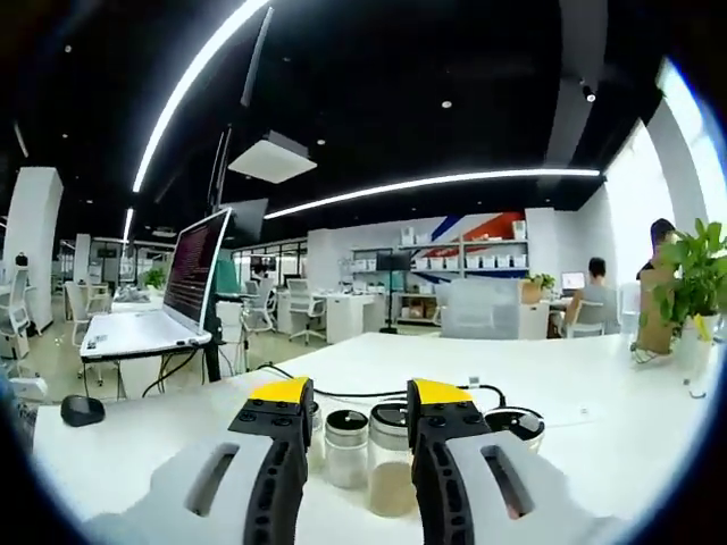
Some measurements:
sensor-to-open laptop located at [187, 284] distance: 1.4 ft
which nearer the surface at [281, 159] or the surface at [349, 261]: the surface at [281, 159]
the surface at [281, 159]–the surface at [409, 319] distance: 12.8 ft
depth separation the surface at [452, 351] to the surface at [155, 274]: 4.3 ft
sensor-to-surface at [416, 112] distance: 7.7 ft
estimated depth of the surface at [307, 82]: 6.0 ft
